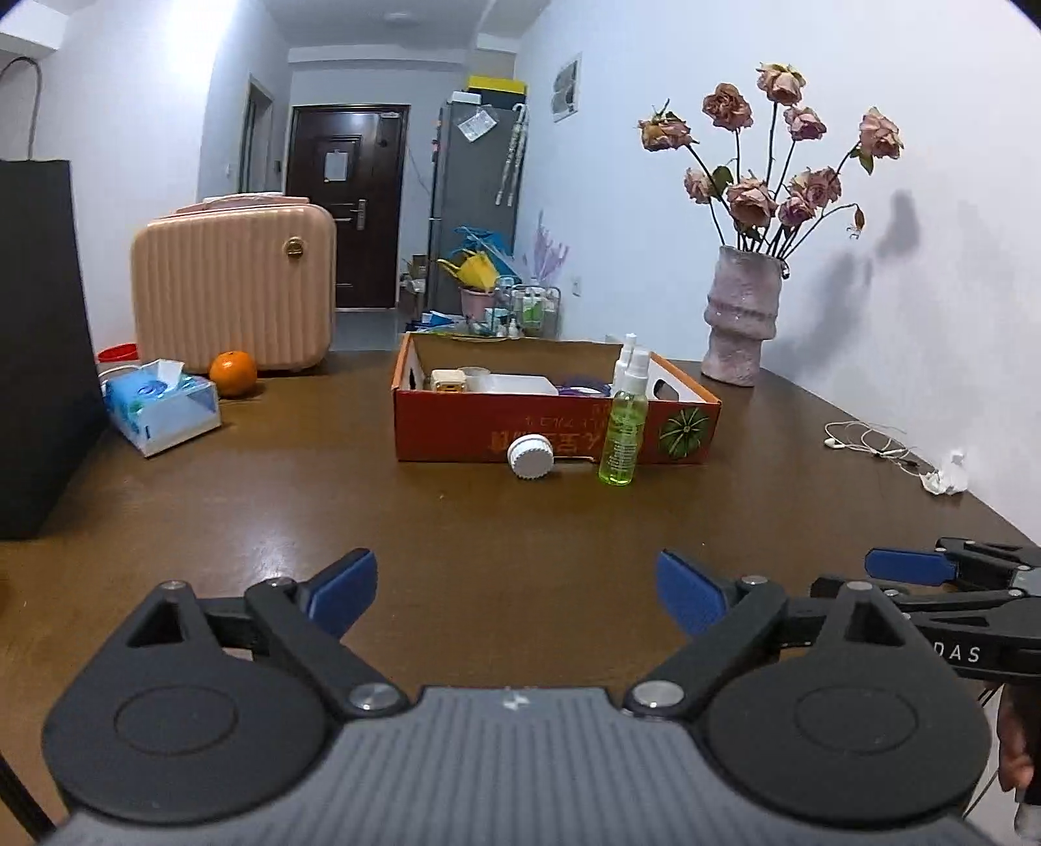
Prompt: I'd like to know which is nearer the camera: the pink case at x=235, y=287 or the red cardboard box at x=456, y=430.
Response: The red cardboard box.

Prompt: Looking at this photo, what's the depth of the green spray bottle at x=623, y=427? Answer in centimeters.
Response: 42.5 centimeters.

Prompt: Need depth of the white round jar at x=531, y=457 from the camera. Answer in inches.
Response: 16.8 inches.

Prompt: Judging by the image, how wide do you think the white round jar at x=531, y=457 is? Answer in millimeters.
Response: 41 millimeters.

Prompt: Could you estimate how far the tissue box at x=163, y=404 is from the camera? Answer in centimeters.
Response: 39.7 centimeters.

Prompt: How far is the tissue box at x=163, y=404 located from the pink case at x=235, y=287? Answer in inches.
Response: 9.1 inches.

